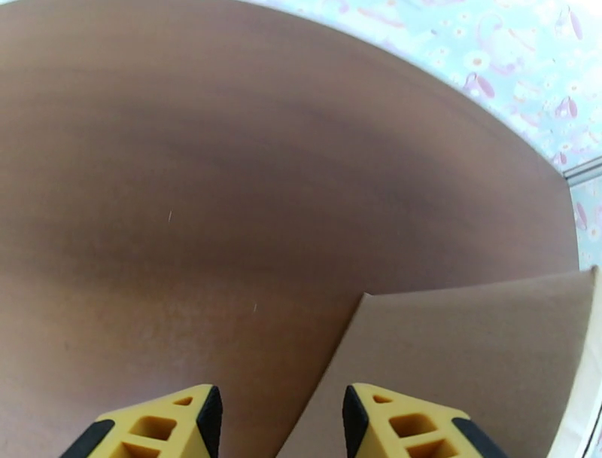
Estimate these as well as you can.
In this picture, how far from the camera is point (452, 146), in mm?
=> 284 millimetres
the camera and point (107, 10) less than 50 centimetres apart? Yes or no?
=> yes
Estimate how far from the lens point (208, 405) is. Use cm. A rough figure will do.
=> 8 centimetres
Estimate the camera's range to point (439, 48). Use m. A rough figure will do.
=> 0.30 metres
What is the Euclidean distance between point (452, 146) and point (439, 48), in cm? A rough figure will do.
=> 14 centimetres
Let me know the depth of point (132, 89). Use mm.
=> 186 millimetres
